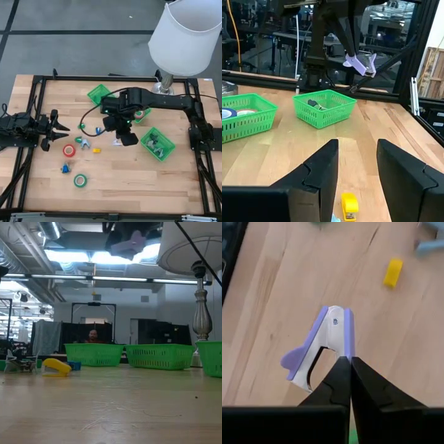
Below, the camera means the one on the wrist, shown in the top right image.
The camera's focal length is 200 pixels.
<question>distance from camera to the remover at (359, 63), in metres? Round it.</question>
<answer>0.32</answer>
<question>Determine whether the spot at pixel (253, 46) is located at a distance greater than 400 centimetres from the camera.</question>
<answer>No.</answer>
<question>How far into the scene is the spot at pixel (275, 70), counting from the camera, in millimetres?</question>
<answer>3114</answer>
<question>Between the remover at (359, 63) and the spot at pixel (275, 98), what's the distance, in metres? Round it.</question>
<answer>0.40</answer>
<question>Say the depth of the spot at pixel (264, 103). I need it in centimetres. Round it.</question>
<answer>49</answer>
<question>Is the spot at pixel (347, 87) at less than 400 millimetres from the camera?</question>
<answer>No.</answer>
